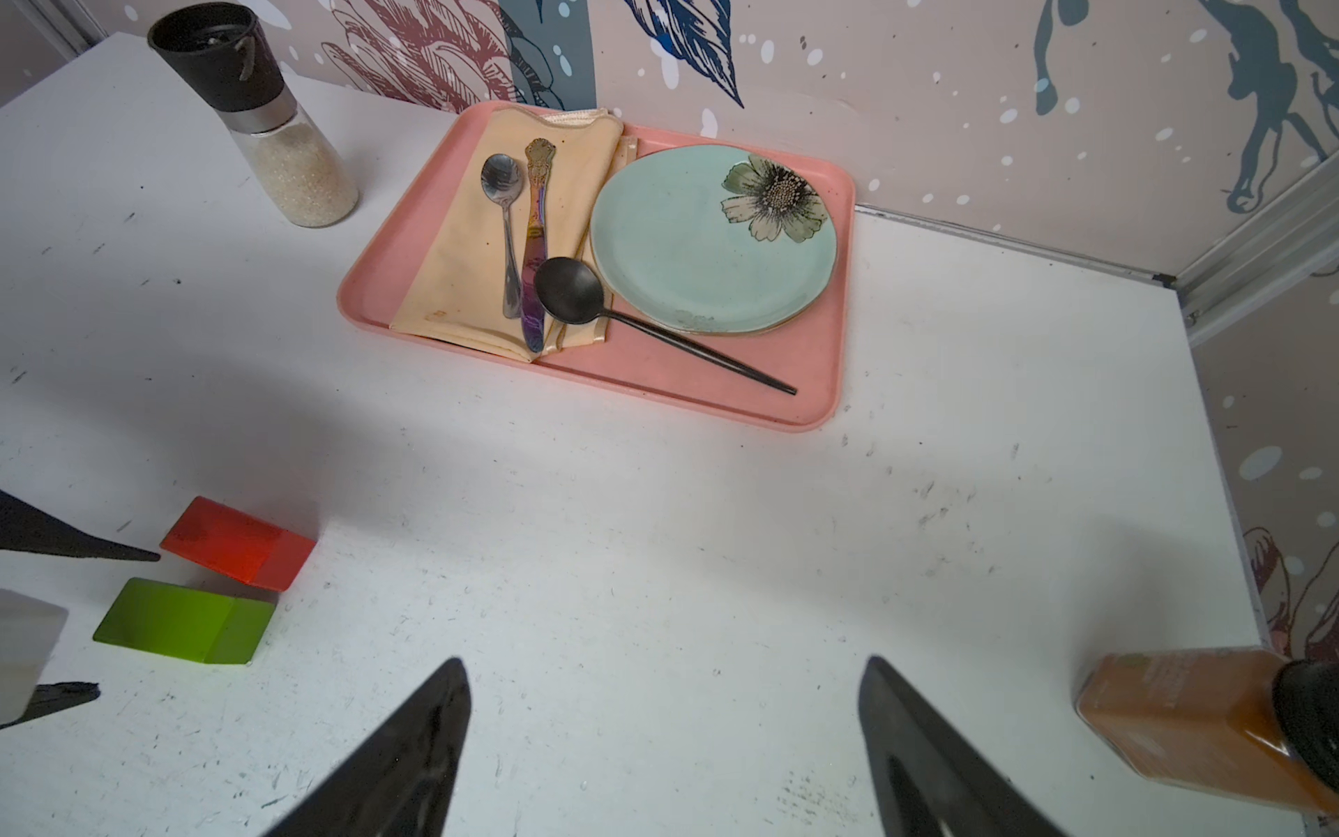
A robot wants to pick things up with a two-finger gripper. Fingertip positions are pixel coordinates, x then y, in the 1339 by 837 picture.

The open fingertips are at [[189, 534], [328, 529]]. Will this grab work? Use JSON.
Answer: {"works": true}

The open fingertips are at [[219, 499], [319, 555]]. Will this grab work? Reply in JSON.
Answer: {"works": true}

